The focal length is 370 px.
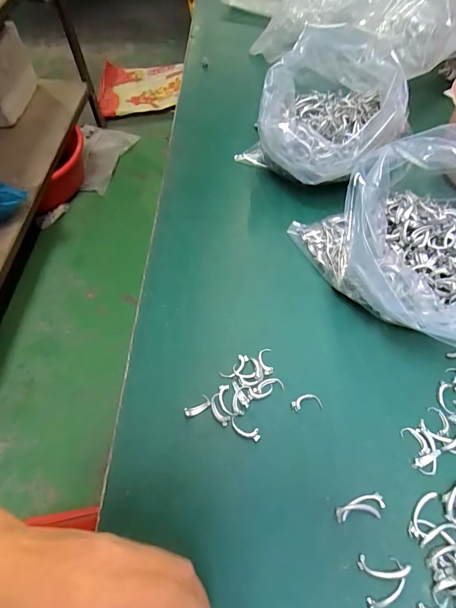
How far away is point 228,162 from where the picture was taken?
418 mm

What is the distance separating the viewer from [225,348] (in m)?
0.299

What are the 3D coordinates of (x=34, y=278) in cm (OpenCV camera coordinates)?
(-61.4, -8.0, 117.5)

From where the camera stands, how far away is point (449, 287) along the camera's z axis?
0.281 m

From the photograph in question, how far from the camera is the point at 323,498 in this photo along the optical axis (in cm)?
24.6

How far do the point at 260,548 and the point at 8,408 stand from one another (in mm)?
978

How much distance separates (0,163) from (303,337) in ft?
4.409

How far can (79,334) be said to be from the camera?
110.5 cm

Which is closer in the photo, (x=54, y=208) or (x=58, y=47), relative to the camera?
(x=54, y=208)

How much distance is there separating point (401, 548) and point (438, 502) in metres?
0.039

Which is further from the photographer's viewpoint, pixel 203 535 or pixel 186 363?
pixel 186 363

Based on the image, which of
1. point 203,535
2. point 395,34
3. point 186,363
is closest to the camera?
point 203,535

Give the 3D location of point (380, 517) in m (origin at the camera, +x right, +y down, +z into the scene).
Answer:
(0.099, 0.138, 0.239)

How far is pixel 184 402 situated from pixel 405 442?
6.34 inches

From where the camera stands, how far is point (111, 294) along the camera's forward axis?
3.766 ft

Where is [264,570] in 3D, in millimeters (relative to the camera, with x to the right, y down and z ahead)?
(22, 163, 227)

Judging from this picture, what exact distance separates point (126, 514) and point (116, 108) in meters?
1.584

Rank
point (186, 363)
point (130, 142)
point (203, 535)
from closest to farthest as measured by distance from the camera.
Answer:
point (203, 535) < point (186, 363) < point (130, 142)

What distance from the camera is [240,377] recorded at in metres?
0.284

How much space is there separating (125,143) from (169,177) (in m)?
1.203

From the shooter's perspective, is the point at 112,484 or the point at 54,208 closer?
the point at 112,484

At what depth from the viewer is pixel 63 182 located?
49.77 inches

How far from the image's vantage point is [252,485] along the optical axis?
25.1cm
